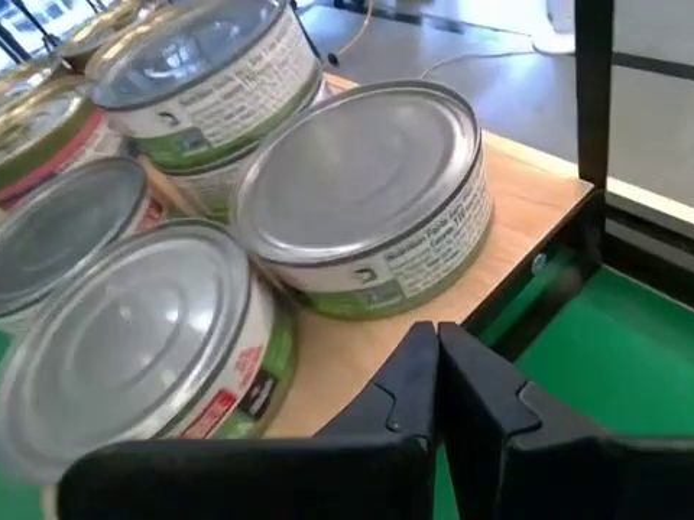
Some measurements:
Query: If I'm looking through this camera, how far away is the spot at pixel x=210, y=117 in centimetres? A rough figure will do. Don't use digits.
Result: eighteen centimetres
Query: In terms of distance to the camera, which is greater: the spot at pixel x=401, y=464 or the spot at pixel x=592, y=257?
Result: the spot at pixel x=592, y=257
Query: Under 20 centimetres from the camera, the spot at pixel x=100, y=439? Yes or no?
Result: yes
Query: Is the spot at pixel x=279, y=210 less than 40 centimetres out from the lens? Yes or no?
Result: yes
